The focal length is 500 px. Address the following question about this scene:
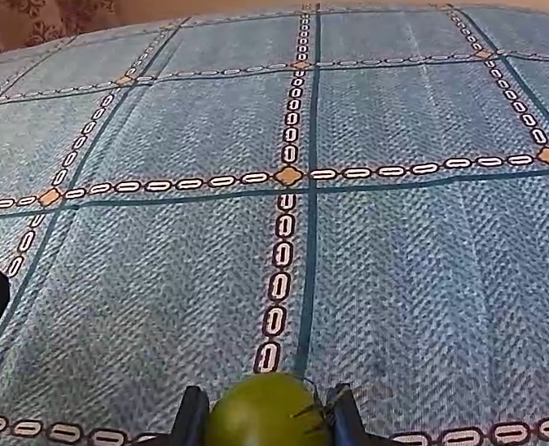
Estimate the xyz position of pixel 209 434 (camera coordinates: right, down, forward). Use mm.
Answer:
(-14, 46, 102)

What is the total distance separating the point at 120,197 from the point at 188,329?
0.302 ft

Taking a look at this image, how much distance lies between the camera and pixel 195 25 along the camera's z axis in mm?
439

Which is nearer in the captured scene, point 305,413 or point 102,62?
point 305,413

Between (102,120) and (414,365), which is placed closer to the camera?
(414,365)

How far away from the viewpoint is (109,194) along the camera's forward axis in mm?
241

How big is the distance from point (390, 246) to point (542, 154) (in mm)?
98

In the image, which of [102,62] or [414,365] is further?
[102,62]

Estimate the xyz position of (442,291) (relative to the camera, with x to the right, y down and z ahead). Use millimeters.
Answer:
(61, 24, 174)

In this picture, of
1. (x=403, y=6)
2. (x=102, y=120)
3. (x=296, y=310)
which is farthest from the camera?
(x=403, y=6)

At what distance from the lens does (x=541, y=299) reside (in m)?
0.163

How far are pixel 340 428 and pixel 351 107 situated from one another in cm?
21.1

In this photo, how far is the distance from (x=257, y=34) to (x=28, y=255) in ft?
0.861

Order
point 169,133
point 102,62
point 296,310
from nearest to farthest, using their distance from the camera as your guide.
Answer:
point 296,310
point 169,133
point 102,62

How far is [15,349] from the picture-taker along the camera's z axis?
0.176 metres

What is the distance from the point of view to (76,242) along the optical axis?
8.64 inches

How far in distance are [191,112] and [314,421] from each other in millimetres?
227

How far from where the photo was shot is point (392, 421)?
14.1 cm

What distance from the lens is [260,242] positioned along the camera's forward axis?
0.205 m

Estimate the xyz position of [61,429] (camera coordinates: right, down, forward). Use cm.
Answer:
(-7.2, 6.9, 14.9)

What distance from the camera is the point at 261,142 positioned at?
0.257m

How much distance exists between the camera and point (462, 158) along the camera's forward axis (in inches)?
8.90

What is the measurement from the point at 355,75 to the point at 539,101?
0.116 metres
